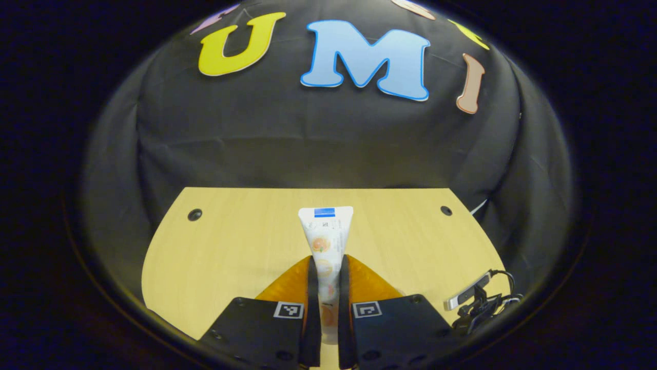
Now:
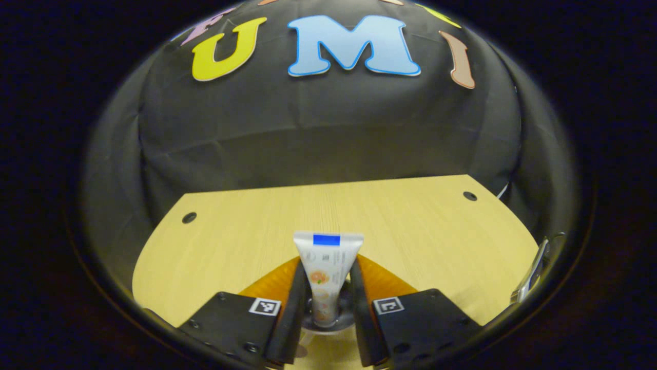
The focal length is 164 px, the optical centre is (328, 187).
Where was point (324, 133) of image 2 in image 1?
[327, 144]
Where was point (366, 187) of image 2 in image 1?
[357, 195]
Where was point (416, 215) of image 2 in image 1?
[397, 225]
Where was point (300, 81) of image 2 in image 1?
[311, 91]
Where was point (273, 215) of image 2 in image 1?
[276, 216]
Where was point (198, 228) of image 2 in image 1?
[206, 226]
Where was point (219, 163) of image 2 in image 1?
[222, 161]
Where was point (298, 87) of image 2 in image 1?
[308, 97]
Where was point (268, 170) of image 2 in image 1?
[270, 172]
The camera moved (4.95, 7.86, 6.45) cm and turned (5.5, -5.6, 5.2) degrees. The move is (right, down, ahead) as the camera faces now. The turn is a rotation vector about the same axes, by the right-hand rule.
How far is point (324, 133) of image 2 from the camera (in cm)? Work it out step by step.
In image 1: (327, 144)
Lens distortion: too large to triangulate
Depth by eye ≈ 50.2 cm
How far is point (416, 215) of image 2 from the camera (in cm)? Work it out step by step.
In image 1: (397, 225)
Lens distortion: too large to triangulate
Depth by eye ≈ 38.7 cm
